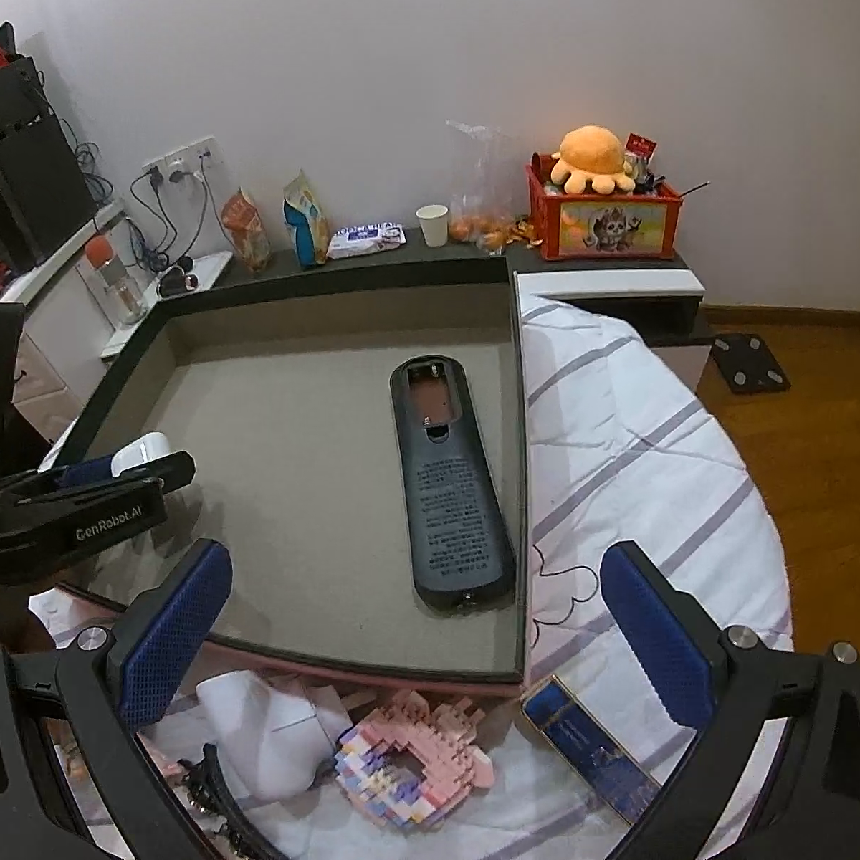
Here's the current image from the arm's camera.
Which is at less depth: the black remote or the pink block model?
the pink block model
I'd like to know which is nearer the camera: the round table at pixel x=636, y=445 or the blue rectangular case.
the blue rectangular case
What's the black remote's width? Round it. Spell it out.
four centimetres
The blue rectangular case at pixel x=593, y=746 to the round table, how far? Round it. Spell it out.
sixteen centimetres
